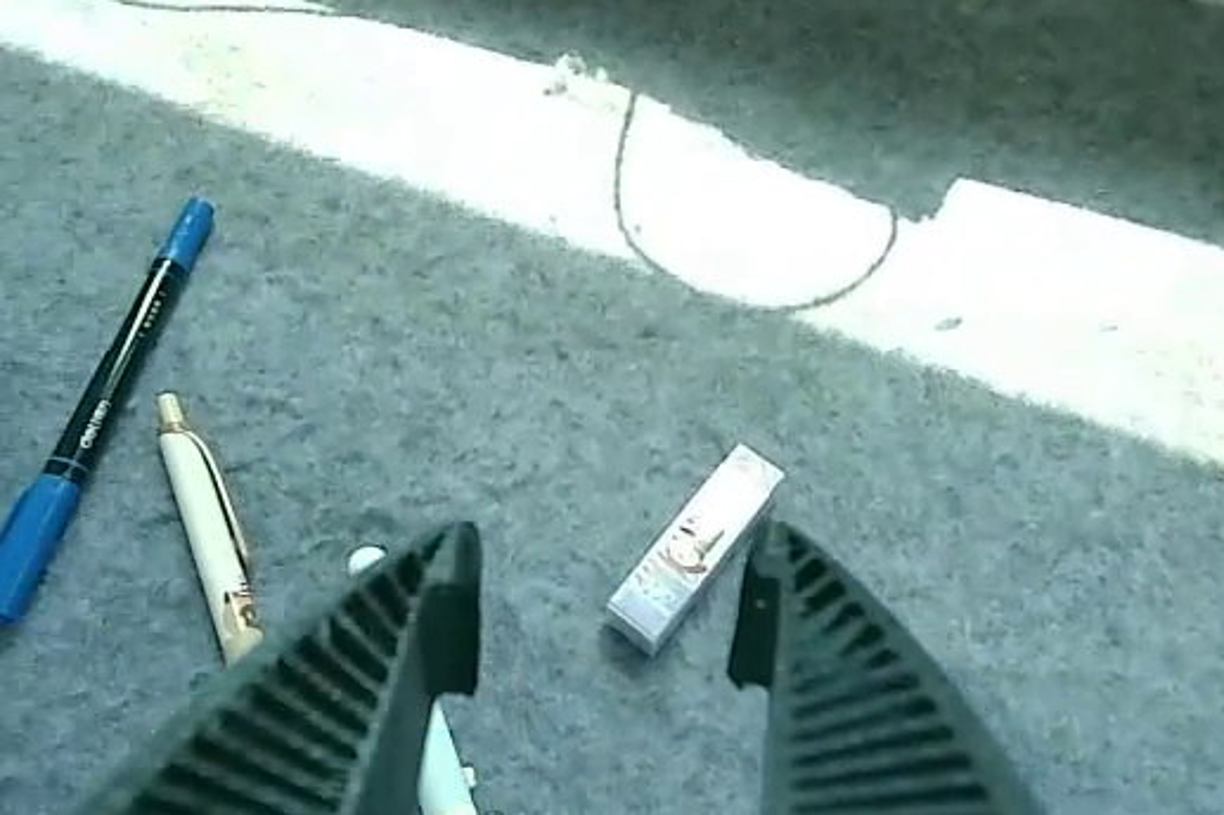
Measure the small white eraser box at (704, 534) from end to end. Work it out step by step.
Physical size ≈ 6.3 cm
Edge pixels: (625, 635), (766, 457)
Apparent size = sqrt((766 - 625)^2 + (635 - 457)^2) = 227 px
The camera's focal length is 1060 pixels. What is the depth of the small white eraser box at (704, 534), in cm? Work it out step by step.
Distance = focal length * physical size / apparent size = 1060 * 6.3 / 227 = 29.4 cm
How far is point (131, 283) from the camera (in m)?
0.336
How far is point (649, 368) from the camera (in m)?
0.324
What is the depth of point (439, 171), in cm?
36.1
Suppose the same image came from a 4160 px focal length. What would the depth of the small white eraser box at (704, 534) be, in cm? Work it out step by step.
Distance = focal length * physical size / apparent size = 4160 * 6.3 / 227 = 115.5 cm
